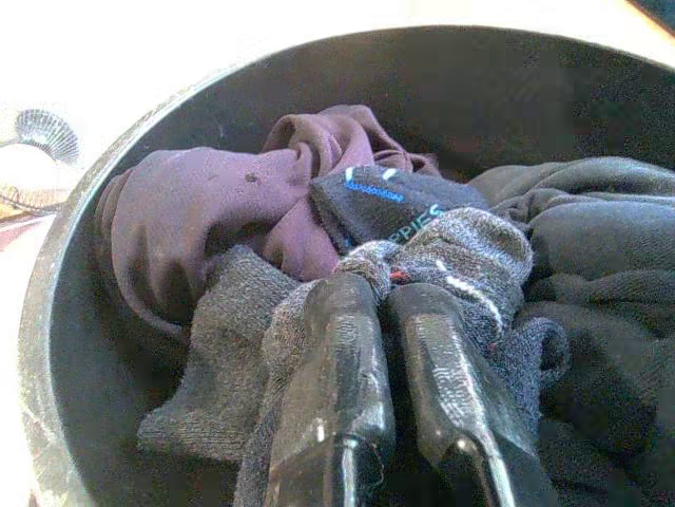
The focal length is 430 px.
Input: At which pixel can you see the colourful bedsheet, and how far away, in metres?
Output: I'd need a view that shows the colourful bedsheet, and this one doesn't.
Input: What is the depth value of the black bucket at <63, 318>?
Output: roughly 0.136 metres
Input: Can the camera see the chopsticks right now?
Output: no
